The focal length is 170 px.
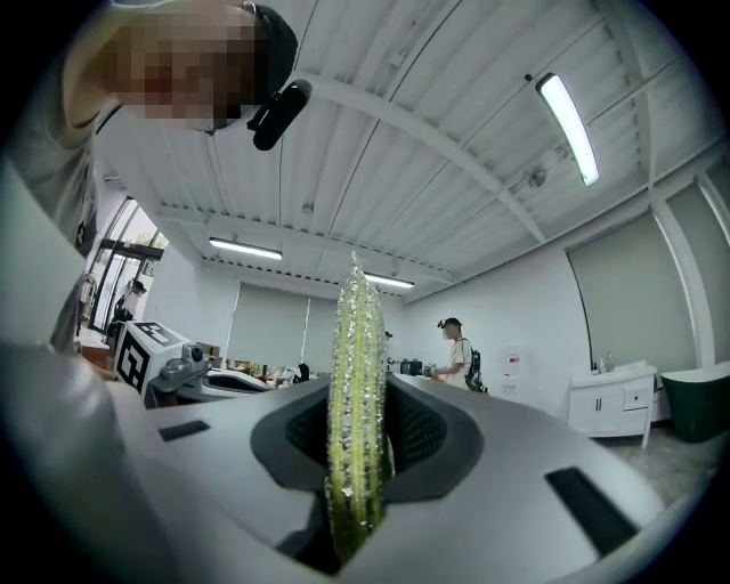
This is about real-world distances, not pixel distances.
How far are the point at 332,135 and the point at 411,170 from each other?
0.795 meters

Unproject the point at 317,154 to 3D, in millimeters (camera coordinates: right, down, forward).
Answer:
(-500, -1265, 1326)

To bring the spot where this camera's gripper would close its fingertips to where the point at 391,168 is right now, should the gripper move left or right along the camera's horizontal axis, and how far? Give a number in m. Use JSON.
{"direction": "right", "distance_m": 0.203}

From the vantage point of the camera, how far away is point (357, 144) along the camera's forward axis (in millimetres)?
1236

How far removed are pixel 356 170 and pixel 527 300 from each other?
300.7cm

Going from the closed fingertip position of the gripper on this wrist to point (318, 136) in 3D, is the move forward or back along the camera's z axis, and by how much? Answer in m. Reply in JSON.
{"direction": "forward", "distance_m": 1.055}

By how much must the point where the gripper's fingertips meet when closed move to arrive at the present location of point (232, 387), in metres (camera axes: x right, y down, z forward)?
(-0.167, 0.068, 0.057)

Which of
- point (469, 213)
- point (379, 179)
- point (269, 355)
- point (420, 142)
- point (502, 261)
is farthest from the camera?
point (269, 355)

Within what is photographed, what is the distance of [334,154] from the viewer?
4.364 ft

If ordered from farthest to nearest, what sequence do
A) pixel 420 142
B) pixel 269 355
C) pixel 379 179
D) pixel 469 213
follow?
pixel 269 355
pixel 469 213
pixel 379 179
pixel 420 142

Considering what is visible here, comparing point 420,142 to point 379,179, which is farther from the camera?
point 379,179

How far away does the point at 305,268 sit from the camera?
144.19 inches

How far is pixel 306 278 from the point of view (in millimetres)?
4182

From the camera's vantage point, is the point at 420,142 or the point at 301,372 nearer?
the point at 420,142

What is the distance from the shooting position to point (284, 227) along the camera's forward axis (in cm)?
230.6

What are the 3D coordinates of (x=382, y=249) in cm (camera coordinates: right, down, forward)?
(18.8, -68.4, 281.8)

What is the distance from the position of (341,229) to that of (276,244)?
1318 millimetres

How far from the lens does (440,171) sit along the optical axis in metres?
1.431

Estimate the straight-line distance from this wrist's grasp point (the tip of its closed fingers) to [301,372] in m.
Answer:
4.285

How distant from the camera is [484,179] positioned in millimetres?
1239

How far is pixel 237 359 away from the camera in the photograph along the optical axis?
3.195 m

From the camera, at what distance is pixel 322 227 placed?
91.59 inches

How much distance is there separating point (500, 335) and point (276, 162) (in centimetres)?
391.4

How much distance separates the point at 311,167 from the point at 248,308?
141.23 inches

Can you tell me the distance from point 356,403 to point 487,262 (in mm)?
3484

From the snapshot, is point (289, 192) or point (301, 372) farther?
point (301, 372)

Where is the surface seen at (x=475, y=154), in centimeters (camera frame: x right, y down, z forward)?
(95.1, -124.7, 119.8)
